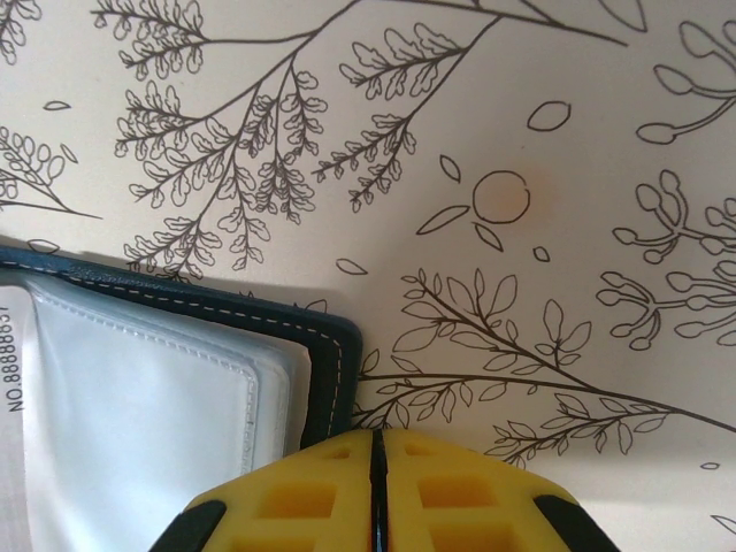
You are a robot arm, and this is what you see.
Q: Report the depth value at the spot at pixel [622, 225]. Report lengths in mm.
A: The camera is 71mm from the spot at pixel [622, 225].
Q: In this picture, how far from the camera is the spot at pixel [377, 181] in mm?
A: The camera is 74mm from the spot at pixel [377, 181].
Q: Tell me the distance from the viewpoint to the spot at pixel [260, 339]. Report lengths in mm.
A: Its depth is about 82mm.
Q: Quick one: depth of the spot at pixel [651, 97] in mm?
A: Looks like 65mm.
